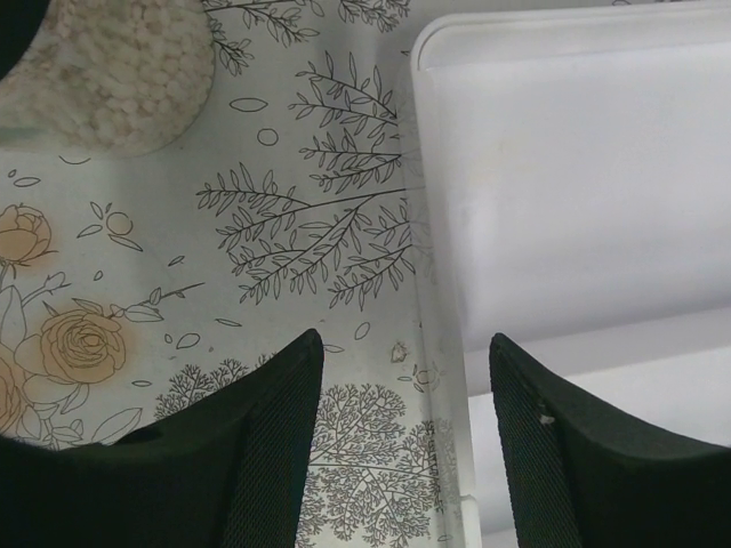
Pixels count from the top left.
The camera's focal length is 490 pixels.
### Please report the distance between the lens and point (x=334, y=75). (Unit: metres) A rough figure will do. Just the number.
0.16

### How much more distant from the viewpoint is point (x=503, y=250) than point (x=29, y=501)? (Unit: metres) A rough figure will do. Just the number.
0.13

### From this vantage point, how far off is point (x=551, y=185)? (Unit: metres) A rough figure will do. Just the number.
0.17

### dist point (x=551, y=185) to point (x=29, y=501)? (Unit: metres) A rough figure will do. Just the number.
0.16

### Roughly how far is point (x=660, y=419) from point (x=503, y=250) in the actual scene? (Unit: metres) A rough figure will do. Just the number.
0.10

